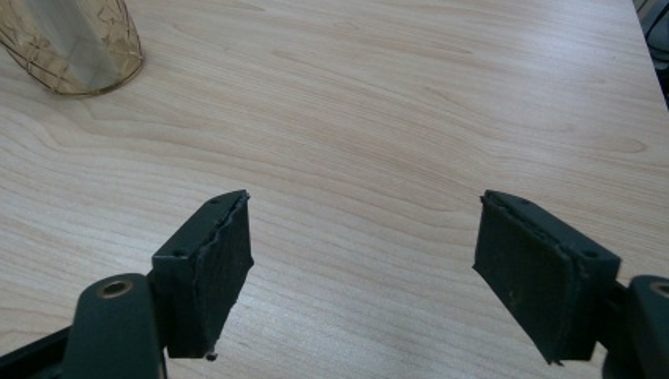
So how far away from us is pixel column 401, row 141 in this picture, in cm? 20.7 cm
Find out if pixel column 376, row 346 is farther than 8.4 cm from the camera yes
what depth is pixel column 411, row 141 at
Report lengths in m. 0.208 m
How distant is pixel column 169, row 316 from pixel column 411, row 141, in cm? 17.0 cm
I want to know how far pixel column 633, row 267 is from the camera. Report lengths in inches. 6.5 in
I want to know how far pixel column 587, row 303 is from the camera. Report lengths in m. 0.066 m
